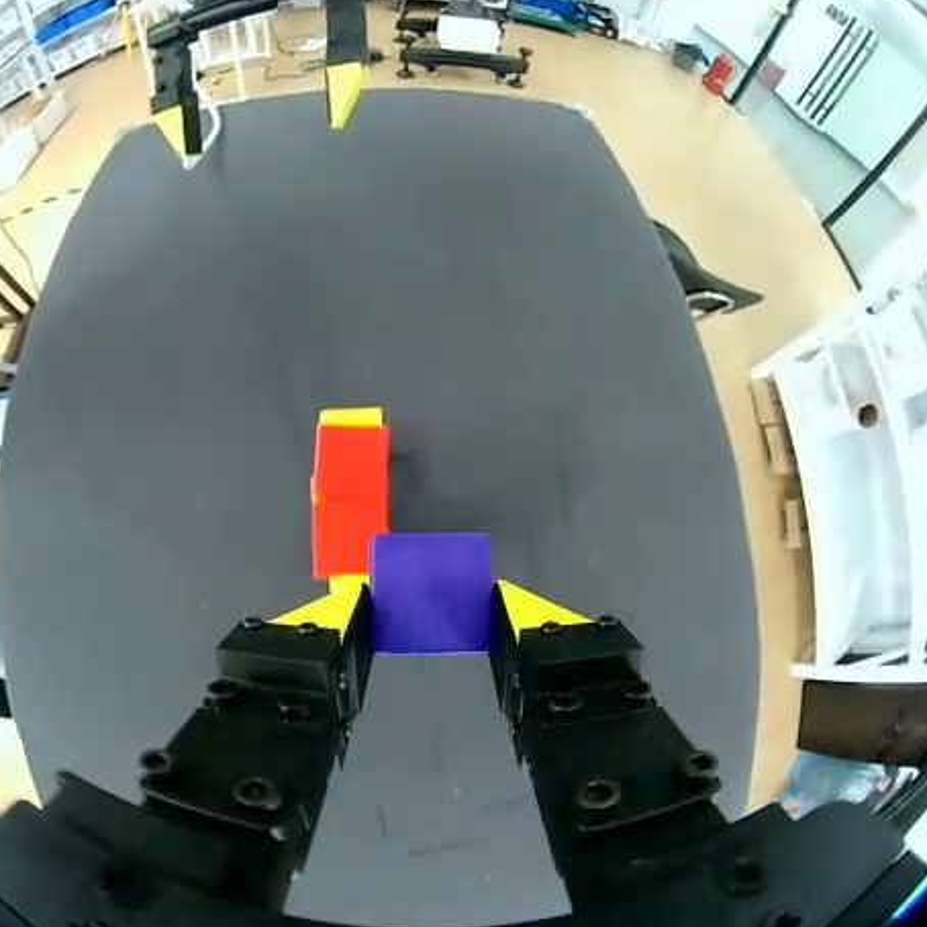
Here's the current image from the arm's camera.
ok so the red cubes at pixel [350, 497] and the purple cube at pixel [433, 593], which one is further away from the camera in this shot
the red cubes
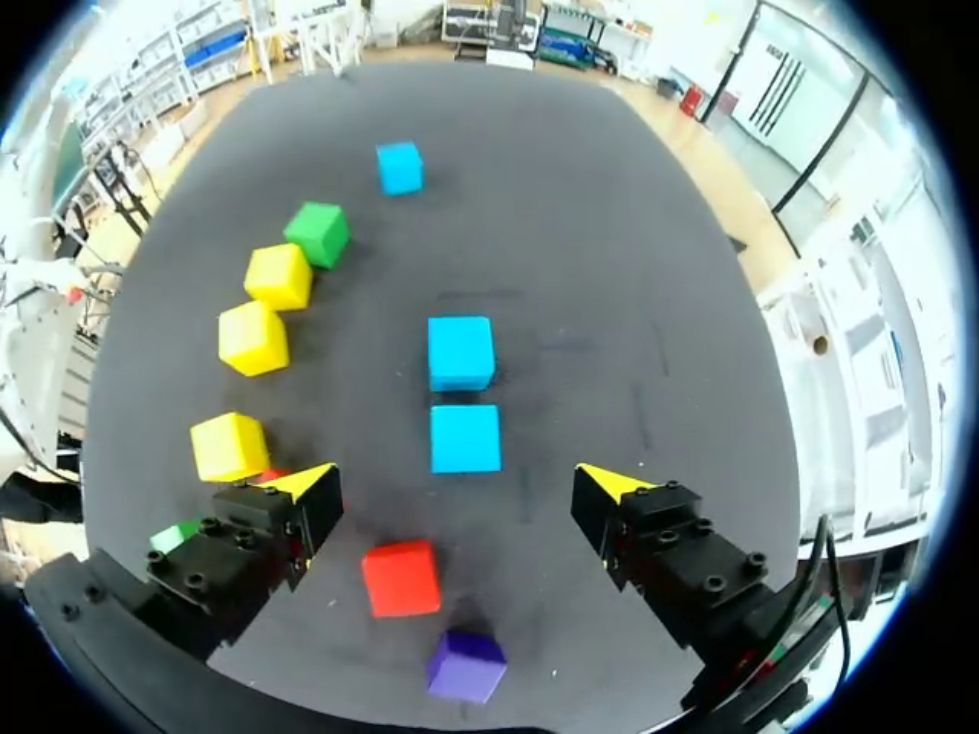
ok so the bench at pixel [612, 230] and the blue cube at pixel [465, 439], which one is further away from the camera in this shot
the bench
